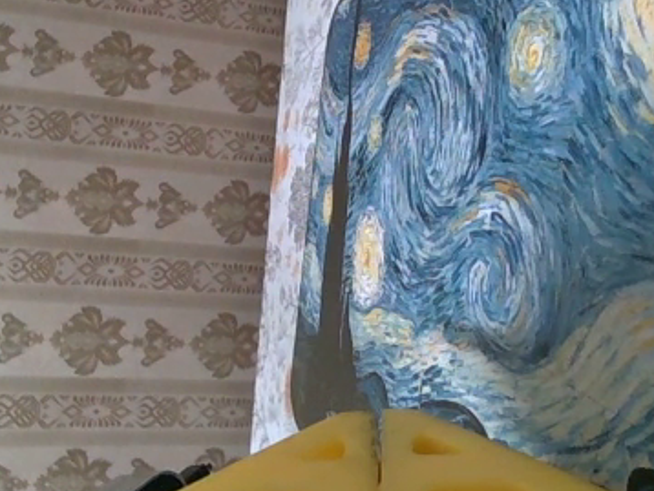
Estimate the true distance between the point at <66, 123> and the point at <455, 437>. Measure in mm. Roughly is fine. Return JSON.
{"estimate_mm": 715}
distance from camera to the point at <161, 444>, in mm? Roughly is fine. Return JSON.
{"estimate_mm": 766}
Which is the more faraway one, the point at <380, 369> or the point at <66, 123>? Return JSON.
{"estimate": "point at <66, 123>"}
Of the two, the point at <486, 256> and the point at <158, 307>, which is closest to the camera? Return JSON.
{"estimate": "point at <486, 256>"}
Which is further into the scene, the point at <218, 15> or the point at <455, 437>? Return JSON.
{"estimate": "point at <218, 15>"}
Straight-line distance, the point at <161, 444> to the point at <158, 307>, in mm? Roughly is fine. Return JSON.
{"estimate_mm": 141}
